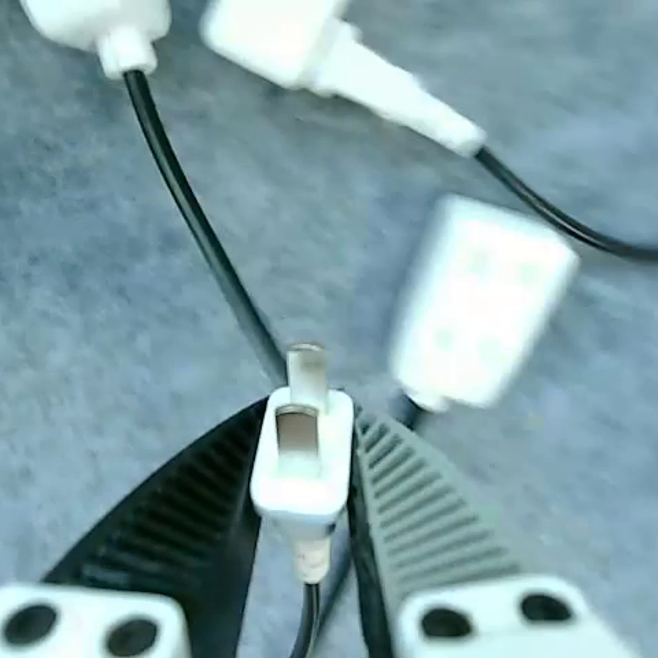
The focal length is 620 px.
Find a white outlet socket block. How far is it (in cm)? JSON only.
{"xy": [479, 303], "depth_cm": 14.6}
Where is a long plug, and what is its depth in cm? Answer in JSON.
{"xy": [325, 62], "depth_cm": 11.8}
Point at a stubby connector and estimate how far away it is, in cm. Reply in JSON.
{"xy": [99, 21], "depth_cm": 11.7}
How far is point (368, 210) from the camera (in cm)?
15.7
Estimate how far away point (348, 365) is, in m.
0.176
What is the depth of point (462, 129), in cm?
13.1
